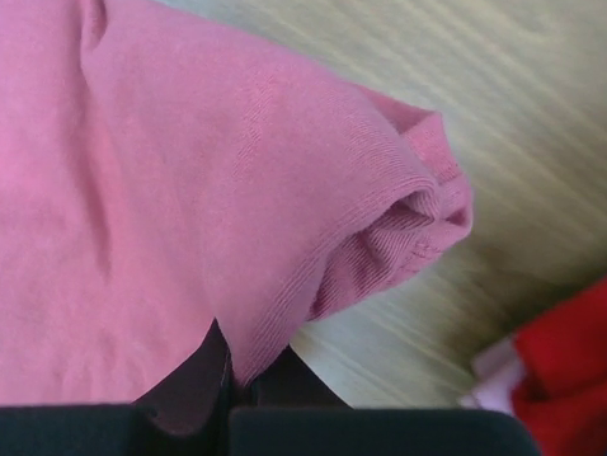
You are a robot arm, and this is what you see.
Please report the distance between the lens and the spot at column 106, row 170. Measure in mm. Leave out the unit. 203
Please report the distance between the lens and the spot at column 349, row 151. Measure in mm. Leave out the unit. 103
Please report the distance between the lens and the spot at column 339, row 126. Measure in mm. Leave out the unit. 107
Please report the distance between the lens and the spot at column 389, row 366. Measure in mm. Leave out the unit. 262
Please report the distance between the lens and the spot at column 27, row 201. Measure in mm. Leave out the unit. 209
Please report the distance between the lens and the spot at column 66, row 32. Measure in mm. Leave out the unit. 195
